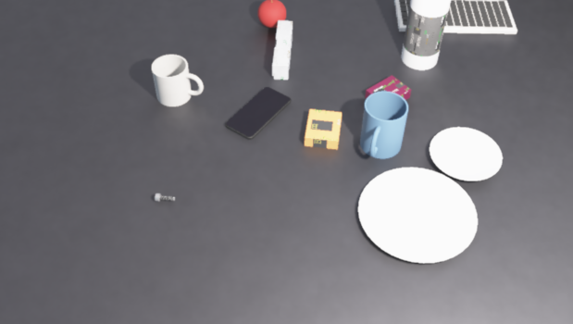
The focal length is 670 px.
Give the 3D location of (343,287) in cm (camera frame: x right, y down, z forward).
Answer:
(10.4, 22.6, 121.7)

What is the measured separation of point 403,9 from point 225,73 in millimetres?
508

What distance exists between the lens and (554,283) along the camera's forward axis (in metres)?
1.223

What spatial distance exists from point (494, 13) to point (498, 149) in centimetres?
50.1

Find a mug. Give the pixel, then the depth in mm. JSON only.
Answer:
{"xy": [176, 85], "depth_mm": 1478}

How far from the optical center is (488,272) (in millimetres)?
1238

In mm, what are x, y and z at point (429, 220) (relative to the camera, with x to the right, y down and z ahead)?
(278, 115, 1311)

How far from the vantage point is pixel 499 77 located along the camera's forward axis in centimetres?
159.7

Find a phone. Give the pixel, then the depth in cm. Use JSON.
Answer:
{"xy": [257, 113], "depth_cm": 149.7}

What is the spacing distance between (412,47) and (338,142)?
1.053 feet

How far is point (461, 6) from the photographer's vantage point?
1754 mm

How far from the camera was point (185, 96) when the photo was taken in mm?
1518

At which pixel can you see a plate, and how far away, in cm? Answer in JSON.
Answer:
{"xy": [417, 215], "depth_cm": 131.9}

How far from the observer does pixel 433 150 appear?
141.2 cm

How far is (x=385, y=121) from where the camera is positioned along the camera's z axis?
133.9 centimetres

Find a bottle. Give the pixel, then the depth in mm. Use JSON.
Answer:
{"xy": [429, 9], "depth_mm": 1482}

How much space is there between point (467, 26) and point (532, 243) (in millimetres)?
656

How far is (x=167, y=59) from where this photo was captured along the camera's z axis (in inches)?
59.57
